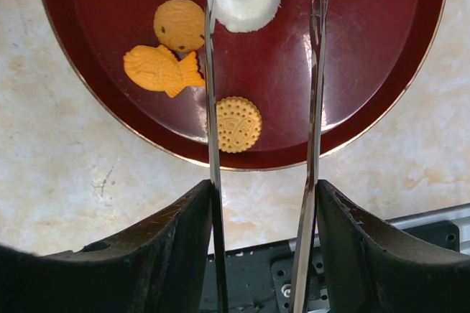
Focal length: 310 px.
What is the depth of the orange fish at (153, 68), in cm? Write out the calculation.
Real span ≈ 6.1 cm
Opposite edges: (124, 62), (202, 78)
Apparent span = √((202 - 124)² + (78 - 62)²) = 80 px
Distance = focal length × real span / apparent span = 310 × 6.1 / 80 = 23.6 cm
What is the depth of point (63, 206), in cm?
28.8
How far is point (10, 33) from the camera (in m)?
0.246
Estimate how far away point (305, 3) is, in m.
0.256
